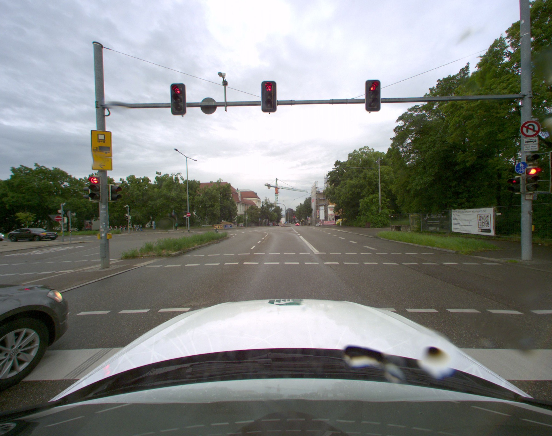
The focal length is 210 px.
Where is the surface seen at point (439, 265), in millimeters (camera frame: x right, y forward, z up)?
(5430, 6928, -1547)

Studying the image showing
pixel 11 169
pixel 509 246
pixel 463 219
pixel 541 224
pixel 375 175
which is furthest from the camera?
pixel 11 169

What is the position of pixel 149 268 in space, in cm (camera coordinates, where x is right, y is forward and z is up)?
(-424, 737, -169)

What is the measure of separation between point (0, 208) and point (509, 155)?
7594 cm

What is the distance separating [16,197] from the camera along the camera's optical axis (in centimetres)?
4003

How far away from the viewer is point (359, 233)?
2191cm

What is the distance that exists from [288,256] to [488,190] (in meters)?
20.4

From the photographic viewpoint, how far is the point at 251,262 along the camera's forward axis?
7.72m

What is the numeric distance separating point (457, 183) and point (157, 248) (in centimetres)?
2116

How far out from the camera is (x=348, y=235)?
19889 millimetres

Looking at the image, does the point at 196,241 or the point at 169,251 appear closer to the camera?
the point at 169,251

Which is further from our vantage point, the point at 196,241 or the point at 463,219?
the point at 463,219

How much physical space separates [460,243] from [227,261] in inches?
428

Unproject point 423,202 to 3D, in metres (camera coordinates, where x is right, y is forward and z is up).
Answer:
(12.88, 18.22, 1.34)

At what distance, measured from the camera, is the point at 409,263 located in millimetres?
7358

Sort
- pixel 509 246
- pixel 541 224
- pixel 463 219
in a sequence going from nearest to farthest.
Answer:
pixel 509 246, pixel 541 224, pixel 463 219

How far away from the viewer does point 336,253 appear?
377 inches

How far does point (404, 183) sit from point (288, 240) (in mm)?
12414

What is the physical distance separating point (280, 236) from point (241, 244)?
275 inches

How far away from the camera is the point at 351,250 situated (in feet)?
34.2

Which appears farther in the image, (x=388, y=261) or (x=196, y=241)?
(x=196, y=241)

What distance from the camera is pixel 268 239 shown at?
17211 millimetres

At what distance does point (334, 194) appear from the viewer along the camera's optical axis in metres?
48.5
